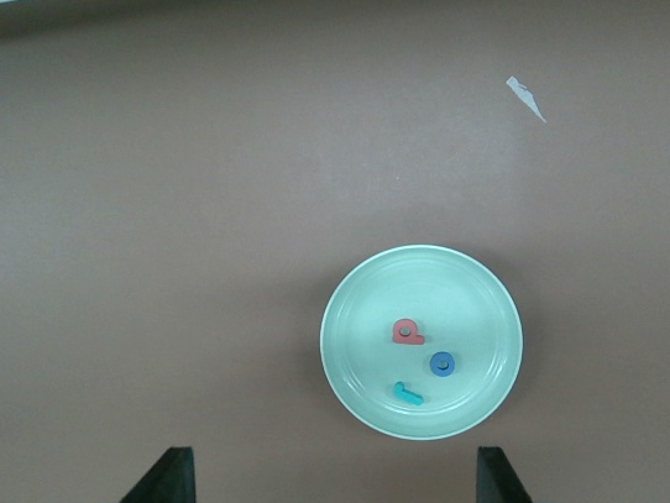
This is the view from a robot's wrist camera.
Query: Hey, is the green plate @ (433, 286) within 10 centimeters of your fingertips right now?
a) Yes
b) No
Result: b)
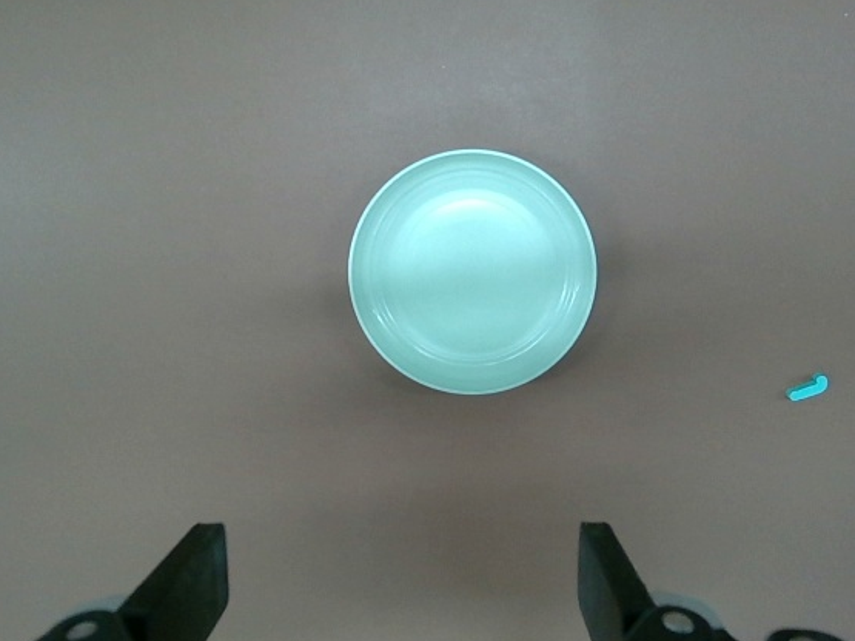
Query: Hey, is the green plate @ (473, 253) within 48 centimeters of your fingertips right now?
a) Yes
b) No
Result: a)
